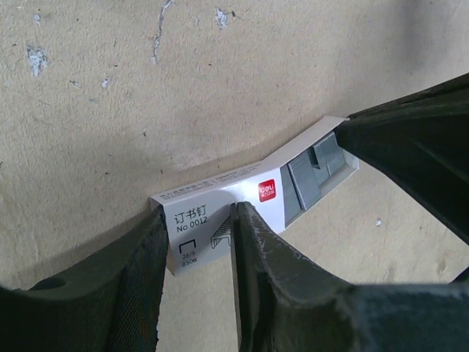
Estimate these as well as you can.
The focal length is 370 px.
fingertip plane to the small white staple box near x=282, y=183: 1.8 centimeters
